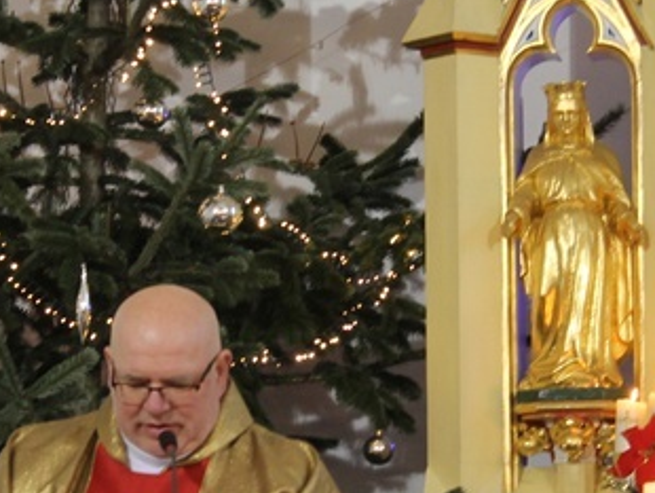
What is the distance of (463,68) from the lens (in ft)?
43.7

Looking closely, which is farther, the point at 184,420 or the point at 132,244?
the point at 132,244

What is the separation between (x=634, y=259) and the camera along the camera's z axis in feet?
43.0

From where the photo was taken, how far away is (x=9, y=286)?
13811 mm

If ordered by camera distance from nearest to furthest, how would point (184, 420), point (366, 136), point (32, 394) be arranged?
point (184, 420)
point (32, 394)
point (366, 136)

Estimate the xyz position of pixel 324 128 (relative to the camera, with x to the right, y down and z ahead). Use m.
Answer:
(-0.01, -0.41, 15.75)

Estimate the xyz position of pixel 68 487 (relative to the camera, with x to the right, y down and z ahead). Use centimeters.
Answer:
(-57, 53, 995)

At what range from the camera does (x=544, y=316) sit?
1298cm

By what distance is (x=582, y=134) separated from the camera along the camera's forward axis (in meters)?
13.1

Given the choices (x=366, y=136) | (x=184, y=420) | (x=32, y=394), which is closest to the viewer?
(x=184, y=420)

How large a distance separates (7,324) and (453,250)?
4.72 ft

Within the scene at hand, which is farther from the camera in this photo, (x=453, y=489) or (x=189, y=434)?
(x=453, y=489)

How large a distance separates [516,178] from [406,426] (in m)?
1.17

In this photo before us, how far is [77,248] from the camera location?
13125mm

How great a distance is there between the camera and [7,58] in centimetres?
1609

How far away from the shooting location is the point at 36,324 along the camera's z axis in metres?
14.0

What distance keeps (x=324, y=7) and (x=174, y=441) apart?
7.01 m

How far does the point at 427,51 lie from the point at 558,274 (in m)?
0.93

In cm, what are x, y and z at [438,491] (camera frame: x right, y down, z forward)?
(32, 70, 1303)

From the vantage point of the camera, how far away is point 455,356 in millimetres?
13107

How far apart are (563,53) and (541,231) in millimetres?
1475

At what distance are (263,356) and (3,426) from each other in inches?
48.0
